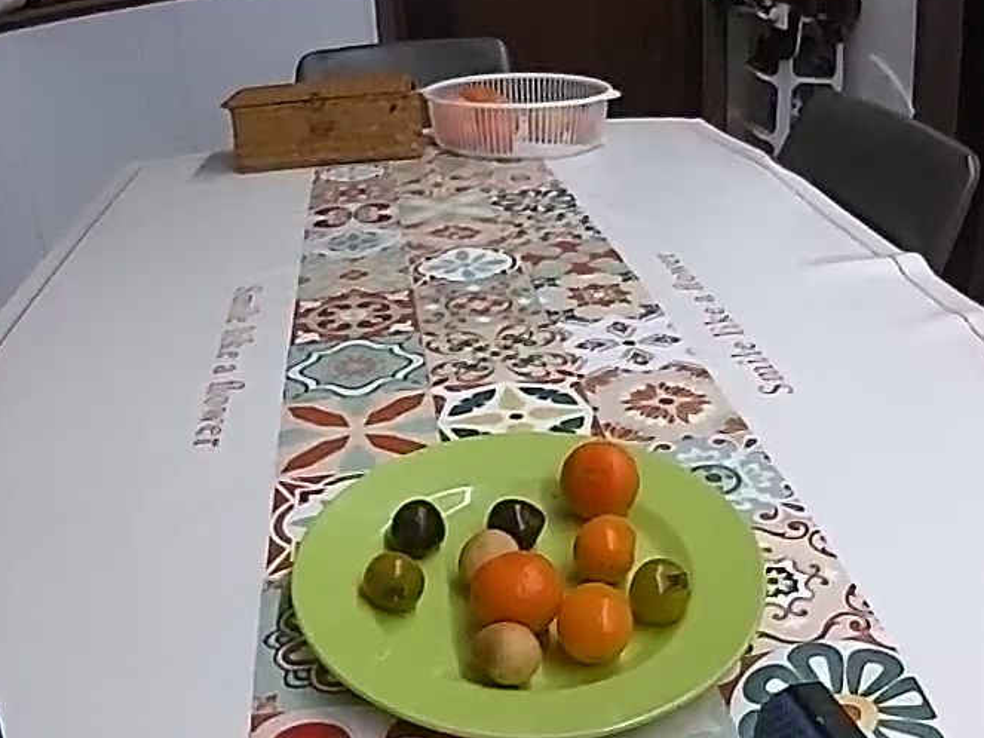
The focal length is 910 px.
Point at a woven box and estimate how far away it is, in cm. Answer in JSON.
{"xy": [351, 119], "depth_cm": 115.9}
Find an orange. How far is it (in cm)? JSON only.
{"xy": [515, 588], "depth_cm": 38.1}
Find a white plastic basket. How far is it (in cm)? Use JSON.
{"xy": [548, 113], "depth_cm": 110.2}
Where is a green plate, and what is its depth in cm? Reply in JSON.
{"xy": [407, 663], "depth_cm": 38.0}
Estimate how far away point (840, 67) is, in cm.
206.5
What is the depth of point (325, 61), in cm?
144.4
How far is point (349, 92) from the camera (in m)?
1.143
